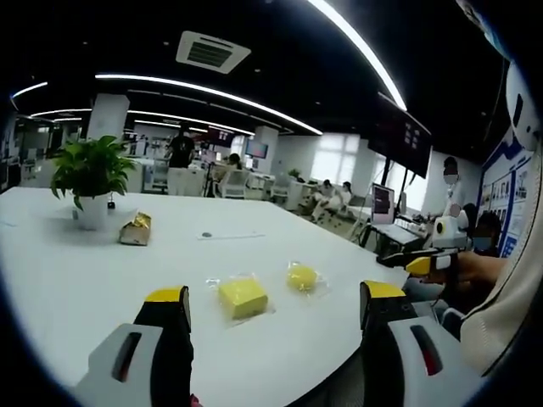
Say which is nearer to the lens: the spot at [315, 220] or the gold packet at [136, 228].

The gold packet at [136, 228].

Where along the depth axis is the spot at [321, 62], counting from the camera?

About 215.6 cm.

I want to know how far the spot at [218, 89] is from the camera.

About 348.7 cm.

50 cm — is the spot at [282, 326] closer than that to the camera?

Yes.

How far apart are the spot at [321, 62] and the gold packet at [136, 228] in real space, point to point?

About 313.4 cm.

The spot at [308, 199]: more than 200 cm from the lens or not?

Yes.

